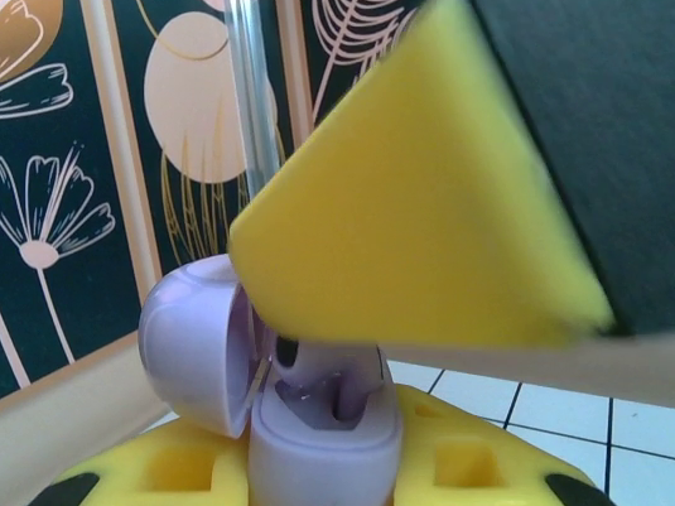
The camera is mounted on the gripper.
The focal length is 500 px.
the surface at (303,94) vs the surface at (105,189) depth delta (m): 0.179
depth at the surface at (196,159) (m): 0.725
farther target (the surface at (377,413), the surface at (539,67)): surface at (377,413)
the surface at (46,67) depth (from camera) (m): 0.523
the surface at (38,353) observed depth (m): 0.532
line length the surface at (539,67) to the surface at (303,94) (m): 0.772
